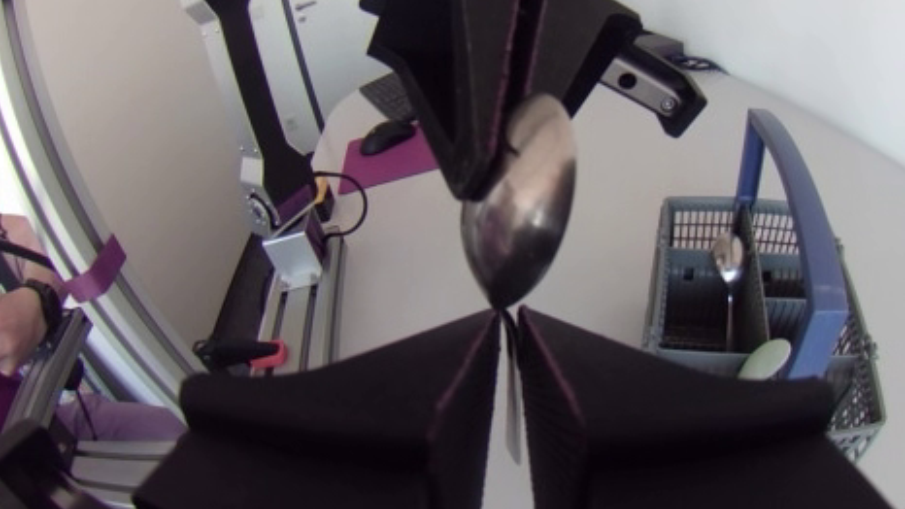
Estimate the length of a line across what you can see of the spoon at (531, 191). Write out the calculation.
Actual span ≈ 3.5 cm
Endpoints: (478, 284), (571, 122)
Span in pixels = √((571 - 478)² + (284 - 122)²) = 187 px
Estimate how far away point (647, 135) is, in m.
0.75
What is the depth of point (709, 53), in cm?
103.0
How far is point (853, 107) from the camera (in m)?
0.63
